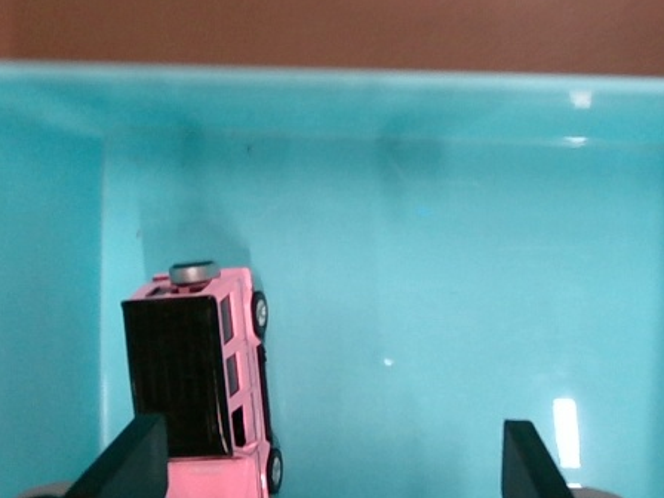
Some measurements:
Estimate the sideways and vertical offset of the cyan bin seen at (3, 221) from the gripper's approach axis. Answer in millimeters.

left 131, then up 54

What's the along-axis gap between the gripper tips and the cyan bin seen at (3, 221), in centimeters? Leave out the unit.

6.1

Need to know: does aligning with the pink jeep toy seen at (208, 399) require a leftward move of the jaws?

Yes

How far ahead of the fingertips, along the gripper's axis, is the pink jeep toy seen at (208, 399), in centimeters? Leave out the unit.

5.9

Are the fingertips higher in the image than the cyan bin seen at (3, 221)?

No

